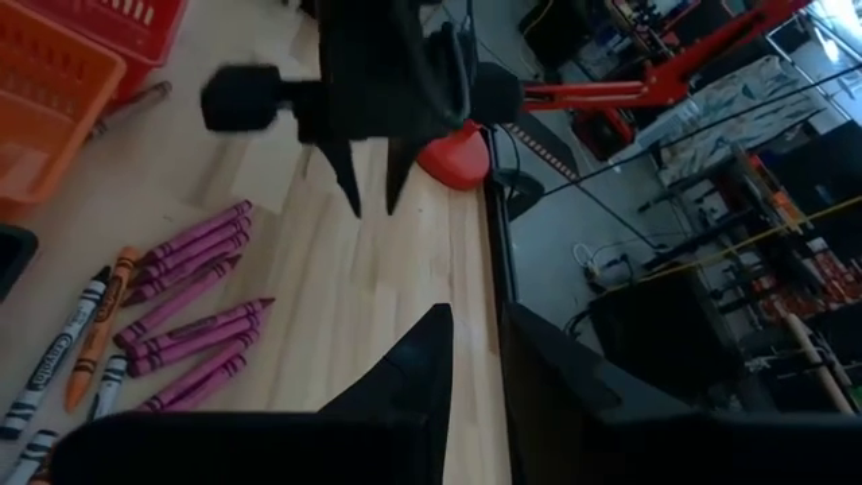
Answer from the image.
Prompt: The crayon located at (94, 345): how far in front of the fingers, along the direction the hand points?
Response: 93 mm.

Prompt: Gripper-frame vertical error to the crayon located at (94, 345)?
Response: 70 mm down.

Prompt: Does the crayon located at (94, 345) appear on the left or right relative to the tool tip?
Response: Left.

